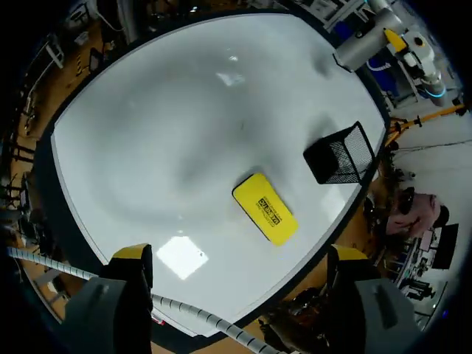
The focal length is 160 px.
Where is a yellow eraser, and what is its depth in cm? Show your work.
Position in the image: (254, 195)
Edges: (252, 220), (280, 199)
Apparent size = sqrt((280 - 252)**2 + (220 - 199)**2) = 35 px
Physical size ~ 5.0 cm
Distance = focal length * physical size / apparent size = 160 * 5.0 / 35 = 22.9 cm
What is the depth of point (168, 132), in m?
0.211
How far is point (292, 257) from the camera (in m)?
0.247
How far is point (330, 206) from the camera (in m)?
0.272
